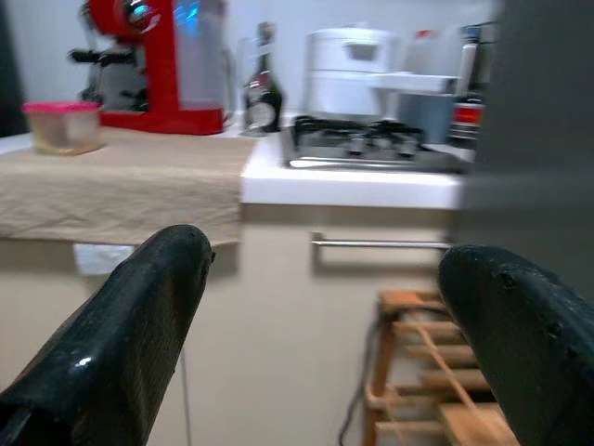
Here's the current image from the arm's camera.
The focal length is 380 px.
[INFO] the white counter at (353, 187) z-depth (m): 0.474
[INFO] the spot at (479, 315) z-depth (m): 0.085
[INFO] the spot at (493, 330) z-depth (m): 0.080
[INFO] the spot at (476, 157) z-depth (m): 0.431
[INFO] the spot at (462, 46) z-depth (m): 0.797
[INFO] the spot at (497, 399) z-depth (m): 0.081
